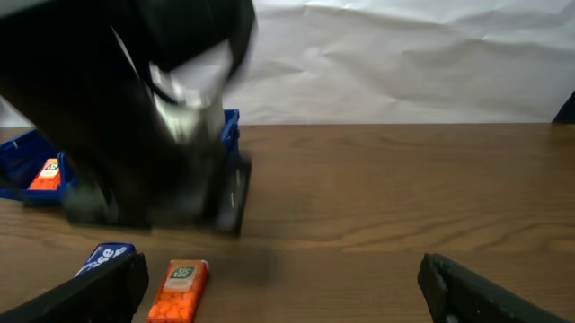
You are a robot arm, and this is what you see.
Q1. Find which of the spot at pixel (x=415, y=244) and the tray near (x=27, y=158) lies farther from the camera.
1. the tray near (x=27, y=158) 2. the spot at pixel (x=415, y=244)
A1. 1.

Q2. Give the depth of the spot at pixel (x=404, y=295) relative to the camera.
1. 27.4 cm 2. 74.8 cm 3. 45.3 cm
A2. 1.

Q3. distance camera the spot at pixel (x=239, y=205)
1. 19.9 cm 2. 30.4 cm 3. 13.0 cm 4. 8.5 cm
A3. 1.

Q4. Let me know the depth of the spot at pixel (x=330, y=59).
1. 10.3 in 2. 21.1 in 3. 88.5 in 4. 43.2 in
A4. 2.

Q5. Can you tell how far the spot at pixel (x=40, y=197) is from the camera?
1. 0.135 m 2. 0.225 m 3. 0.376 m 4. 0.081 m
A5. 3.

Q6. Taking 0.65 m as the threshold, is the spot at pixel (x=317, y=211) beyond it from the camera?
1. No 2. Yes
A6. 1.

